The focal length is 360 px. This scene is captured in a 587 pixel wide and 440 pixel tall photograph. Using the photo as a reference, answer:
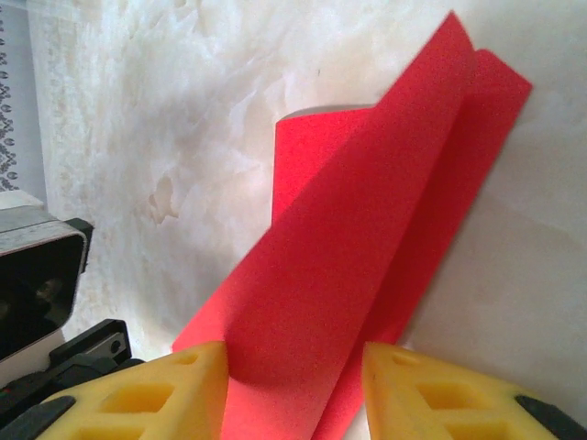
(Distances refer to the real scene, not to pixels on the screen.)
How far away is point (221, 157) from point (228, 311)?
3.44 inches

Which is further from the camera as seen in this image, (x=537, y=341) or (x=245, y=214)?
(x=245, y=214)

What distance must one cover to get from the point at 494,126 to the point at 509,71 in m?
0.011

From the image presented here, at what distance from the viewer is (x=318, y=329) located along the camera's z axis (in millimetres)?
91

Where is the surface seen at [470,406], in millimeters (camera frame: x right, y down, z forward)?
(34, 35, 68)

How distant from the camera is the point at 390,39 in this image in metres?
0.095

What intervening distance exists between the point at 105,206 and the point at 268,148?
0.248 meters

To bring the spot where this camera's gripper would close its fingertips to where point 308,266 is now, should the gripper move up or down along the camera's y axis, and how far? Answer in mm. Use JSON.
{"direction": "up", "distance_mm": 25}

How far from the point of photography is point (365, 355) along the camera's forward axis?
9.0 cm

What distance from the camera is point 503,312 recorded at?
0.258 ft

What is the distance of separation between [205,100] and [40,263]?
0.326 ft

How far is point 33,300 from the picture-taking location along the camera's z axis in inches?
4.67

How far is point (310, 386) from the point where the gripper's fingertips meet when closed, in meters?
0.010

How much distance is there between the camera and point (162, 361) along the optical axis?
7.9cm

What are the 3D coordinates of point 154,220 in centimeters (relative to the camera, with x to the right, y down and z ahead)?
(-9.0, -0.2, 23.3)

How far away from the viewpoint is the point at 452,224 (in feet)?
0.275

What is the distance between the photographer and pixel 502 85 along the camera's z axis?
0.242 feet

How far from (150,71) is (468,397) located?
23.1 centimetres

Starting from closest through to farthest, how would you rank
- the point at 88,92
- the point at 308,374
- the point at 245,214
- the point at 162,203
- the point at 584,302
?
the point at 584,302 < the point at 308,374 < the point at 245,214 < the point at 162,203 < the point at 88,92

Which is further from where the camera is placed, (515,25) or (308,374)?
(308,374)

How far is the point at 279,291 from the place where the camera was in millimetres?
90

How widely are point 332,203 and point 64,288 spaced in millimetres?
107

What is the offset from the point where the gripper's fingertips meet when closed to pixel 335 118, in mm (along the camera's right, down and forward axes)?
(11, -66, 11)

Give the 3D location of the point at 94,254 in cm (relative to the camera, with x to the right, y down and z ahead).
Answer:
(-20.7, 3.2, 37.1)

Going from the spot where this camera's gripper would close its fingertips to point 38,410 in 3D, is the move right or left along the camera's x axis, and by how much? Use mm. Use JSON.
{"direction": "left", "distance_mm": 44}

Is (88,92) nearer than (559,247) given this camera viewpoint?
No

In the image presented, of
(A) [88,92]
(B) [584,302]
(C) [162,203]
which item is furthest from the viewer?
(A) [88,92]
